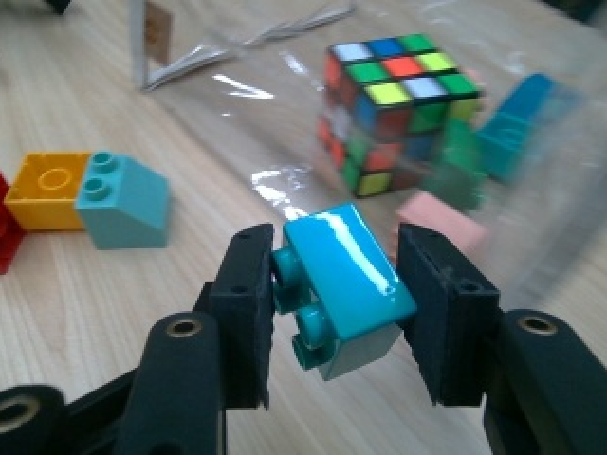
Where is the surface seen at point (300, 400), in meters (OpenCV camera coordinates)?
(-0.001, 0.064, 0.152)

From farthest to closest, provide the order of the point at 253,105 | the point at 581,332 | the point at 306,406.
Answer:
the point at 253,105 → the point at 581,332 → the point at 306,406

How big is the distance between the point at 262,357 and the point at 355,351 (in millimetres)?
24

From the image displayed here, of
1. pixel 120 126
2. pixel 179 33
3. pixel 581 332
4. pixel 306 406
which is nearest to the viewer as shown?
pixel 306 406

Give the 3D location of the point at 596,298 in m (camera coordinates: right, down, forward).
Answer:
(0.136, 0.033, 0.192)

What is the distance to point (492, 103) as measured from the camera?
28.7cm

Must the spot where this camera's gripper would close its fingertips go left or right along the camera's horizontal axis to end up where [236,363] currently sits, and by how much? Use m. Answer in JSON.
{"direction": "left", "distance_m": 0.020}

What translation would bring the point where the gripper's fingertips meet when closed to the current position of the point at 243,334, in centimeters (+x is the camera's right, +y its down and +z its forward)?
(-1.8, 1.2, -4.1)

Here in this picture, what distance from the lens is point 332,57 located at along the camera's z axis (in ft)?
0.66

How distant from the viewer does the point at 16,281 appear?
0.566ft

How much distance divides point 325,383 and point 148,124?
17.8cm

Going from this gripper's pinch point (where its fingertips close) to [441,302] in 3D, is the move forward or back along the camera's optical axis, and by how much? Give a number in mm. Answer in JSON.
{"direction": "back", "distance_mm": 38}

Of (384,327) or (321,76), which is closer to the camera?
(384,327)

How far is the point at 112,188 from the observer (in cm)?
17.1

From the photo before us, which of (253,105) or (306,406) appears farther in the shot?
(253,105)

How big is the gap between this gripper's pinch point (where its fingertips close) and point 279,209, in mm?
100

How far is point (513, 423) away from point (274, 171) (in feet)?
0.59

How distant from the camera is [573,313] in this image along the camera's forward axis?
7.30 inches

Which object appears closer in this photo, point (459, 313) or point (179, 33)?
point (459, 313)

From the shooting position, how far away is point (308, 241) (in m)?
0.10

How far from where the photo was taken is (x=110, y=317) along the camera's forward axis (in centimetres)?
16.6

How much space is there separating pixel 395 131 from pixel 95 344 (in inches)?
6.03

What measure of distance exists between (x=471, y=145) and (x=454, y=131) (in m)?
0.01

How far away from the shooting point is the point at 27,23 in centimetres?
30.6

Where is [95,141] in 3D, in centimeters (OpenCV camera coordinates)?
(-11.7, -4.8, 23.0)

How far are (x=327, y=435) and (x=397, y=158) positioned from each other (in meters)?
0.13

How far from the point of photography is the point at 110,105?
0.825ft
